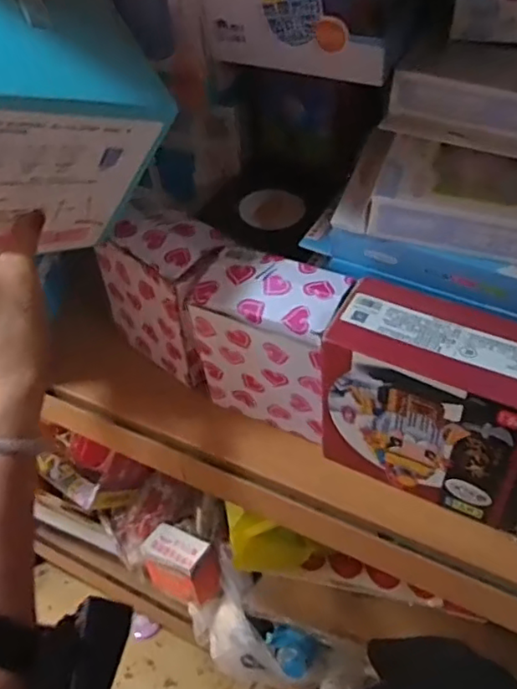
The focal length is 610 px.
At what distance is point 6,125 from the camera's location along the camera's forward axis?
34.9 centimetres

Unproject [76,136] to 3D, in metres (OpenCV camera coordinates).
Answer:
(-0.113, -0.129, 0.384)

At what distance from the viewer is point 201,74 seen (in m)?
0.51

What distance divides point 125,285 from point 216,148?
0.16m

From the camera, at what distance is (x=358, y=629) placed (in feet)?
2.24

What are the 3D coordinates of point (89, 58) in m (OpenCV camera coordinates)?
(-0.106, -0.179, 0.385)

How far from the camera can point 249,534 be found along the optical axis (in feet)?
2.20

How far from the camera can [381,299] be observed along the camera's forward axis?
0.42 meters

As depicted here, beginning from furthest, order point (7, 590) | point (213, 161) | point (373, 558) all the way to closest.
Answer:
point (213, 161) → point (373, 558) → point (7, 590)

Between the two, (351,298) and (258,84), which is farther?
(258,84)

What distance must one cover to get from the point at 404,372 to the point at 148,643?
77.4 centimetres

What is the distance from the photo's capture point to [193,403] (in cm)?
55.1

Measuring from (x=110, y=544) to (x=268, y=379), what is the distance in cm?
49.1

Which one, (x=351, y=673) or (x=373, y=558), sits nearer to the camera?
(x=373, y=558)

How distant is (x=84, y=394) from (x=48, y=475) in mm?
278

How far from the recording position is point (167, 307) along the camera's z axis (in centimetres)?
49.8

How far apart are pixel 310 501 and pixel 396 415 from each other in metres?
0.12

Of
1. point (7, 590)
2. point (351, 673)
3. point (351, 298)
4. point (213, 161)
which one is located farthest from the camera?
point (351, 673)

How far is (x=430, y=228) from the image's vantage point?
404mm

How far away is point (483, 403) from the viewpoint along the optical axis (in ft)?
1.20

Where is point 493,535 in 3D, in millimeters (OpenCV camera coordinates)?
(171, 139, 445)

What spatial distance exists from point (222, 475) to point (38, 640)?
0.676ft
